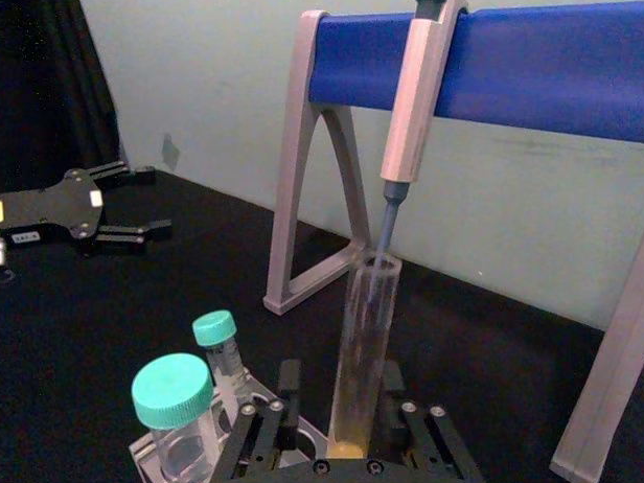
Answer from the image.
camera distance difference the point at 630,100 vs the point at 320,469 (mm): 113
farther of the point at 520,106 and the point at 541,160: point at 541,160
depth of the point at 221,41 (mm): 588
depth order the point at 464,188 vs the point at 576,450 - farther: point at 464,188
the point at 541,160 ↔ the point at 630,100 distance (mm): 161
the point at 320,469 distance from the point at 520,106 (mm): 237
